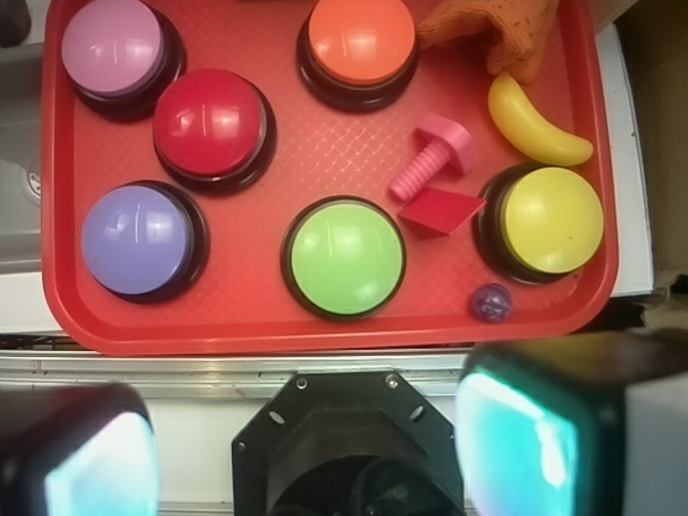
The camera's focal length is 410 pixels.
<question>Let me know the depth of the pink plastic bolt at (x=430, y=157).
A: 144 millimetres
B: 537 millimetres
C: 1035 millimetres
D: 278 millimetres</question>
<answer>D</answer>
<question>What's the depth of the glossy orange button at (x=360, y=42) in this frame?
A: 265 millimetres
B: 1867 millimetres
C: 974 millimetres
D: 508 millimetres</question>
<answer>A</answer>
<question>Can you tell how much farther the camera is from the smooth yellow banana at (x=535, y=122) than from pixel (x=296, y=496)?
A: 53 millimetres
B: 98 millimetres</question>
<answer>B</answer>
<question>How much farther off is pixel (x=402, y=287) than pixel (x=322, y=458)?
A: 46 millimetres
B: 97 millimetres</question>
<answer>B</answer>
<question>Distance of pixel (x=104, y=293) from the lens?
A: 392 millimetres
B: 272 millimetres</question>
<answer>B</answer>
<question>what is distance of pixel (x=322, y=309) to the camera
A: 183 millimetres
B: 264 millimetres</question>
<answer>B</answer>
<question>What's the camera depth reading for pixel (x=175, y=203)?
A: 252 millimetres
B: 117 millimetres</question>
<answer>A</answer>
<question>What's the z-distance of pixel (x=347, y=310) from the camera?
A: 263 millimetres
B: 181 millimetres
C: 384 millimetres
D: 124 millimetres</question>
<answer>A</answer>
